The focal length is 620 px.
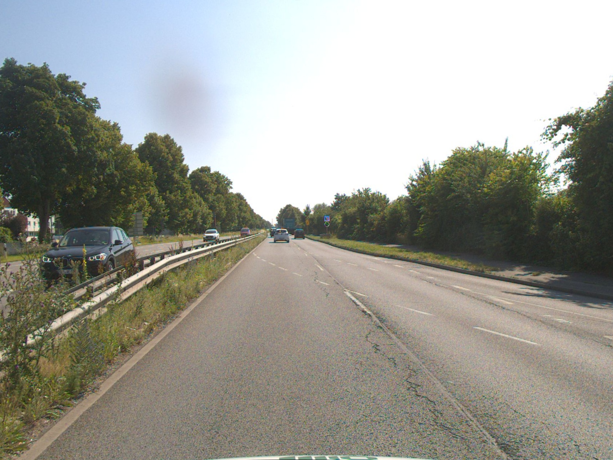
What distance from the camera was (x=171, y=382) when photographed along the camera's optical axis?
6.21 meters

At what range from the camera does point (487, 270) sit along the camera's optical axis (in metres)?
23.0

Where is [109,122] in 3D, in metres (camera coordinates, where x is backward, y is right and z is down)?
(-75.45, -24.16, -12.62)

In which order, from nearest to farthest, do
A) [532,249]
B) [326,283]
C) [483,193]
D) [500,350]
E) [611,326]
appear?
[500,350] < [611,326] < [326,283] < [532,249] < [483,193]

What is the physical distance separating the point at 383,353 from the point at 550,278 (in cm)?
1459

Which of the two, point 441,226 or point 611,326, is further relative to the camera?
point 441,226

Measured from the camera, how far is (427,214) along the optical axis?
42.7 metres

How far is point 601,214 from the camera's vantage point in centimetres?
2102

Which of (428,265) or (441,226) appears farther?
(441,226)

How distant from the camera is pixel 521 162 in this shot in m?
28.1

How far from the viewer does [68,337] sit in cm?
634

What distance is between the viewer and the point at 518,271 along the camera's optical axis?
909 inches

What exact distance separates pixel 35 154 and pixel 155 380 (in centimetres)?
5200

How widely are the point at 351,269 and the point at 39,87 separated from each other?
43.0 m

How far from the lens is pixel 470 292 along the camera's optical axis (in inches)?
642

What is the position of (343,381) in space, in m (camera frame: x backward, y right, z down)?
(-6.33, 0.38, 1.47)

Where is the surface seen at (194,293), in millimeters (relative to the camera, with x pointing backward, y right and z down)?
(-13024, -2366, 1277)

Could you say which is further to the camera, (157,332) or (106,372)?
(157,332)

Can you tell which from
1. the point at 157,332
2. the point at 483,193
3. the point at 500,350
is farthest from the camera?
the point at 483,193

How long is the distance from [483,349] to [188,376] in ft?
13.5

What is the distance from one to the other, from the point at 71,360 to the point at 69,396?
0.63m

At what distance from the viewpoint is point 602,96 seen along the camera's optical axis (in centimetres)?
2063

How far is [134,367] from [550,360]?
499 centimetres
